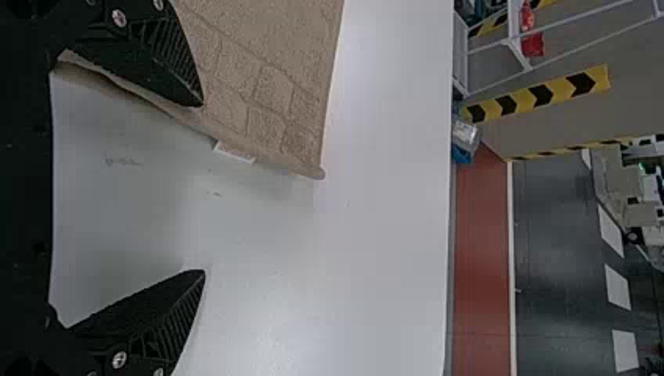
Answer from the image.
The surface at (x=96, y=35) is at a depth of 0.4 ft.
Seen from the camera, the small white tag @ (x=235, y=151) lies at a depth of 0.7 ft.
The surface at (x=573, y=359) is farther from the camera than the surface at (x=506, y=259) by 3.0 ft.
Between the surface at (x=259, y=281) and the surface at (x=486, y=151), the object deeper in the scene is the surface at (x=486, y=151).
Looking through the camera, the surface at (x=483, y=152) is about 8.2 ft away.
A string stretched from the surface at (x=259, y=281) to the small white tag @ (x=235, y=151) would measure 0.3 ft.
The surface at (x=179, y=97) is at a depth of 0.6 ft.
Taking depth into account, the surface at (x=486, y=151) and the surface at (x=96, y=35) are 8.8 ft apart.
